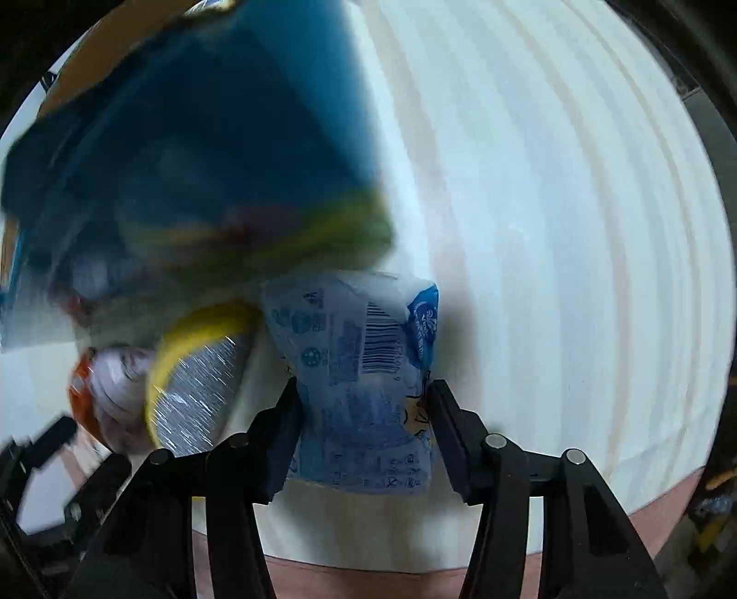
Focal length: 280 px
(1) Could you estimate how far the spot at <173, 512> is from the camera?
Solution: 4.6 centimetres.
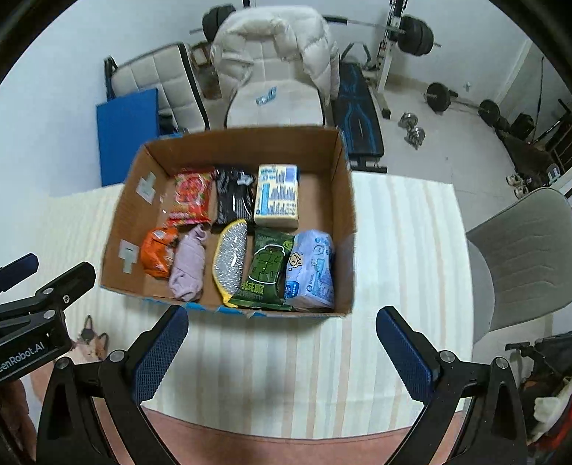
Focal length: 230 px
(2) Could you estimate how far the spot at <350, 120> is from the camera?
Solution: 118.3 centimetres.
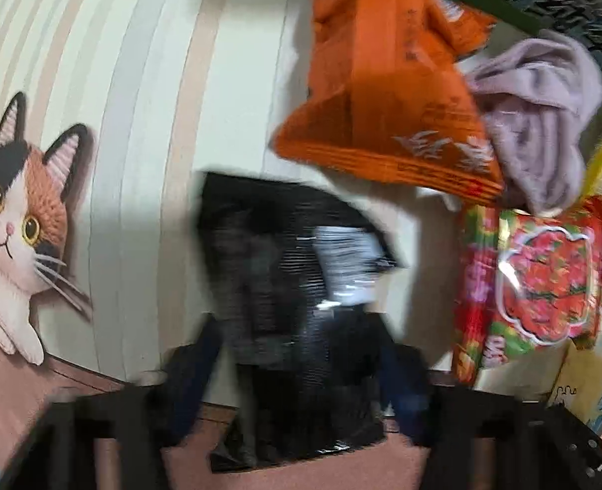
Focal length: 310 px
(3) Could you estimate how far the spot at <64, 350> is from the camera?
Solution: 11.0 centimetres.
